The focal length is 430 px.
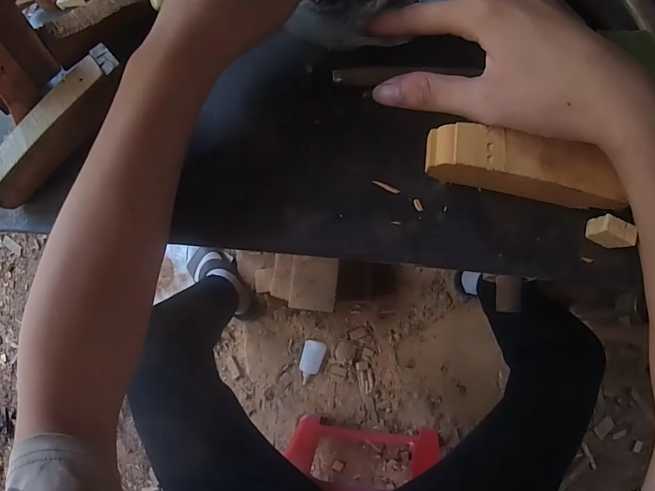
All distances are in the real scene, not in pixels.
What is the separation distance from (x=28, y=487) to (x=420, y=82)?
30.5 centimetres

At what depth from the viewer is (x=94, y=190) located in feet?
0.64

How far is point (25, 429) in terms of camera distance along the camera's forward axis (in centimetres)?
19.3

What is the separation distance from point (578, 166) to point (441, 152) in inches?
3.00

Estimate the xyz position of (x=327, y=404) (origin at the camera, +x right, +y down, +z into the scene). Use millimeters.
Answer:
(3, 391, 997)

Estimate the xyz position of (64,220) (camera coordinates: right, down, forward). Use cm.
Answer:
(-14.2, -1.6, 19.9)

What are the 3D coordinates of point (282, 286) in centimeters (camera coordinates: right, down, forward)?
(-9.9, 9.1, 93.4)

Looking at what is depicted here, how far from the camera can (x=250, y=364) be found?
1045 mm

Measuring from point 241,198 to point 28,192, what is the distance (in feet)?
0.53

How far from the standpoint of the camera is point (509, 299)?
58.4cm

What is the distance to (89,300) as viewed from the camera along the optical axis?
19.3cm

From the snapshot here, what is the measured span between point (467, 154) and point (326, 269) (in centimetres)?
70.2

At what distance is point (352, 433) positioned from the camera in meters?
0.97

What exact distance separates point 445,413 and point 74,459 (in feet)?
3.05

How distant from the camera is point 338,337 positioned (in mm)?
1024

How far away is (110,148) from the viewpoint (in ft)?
0.64

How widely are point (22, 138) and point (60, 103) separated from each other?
0.04 meters

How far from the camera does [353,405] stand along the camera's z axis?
0.99m
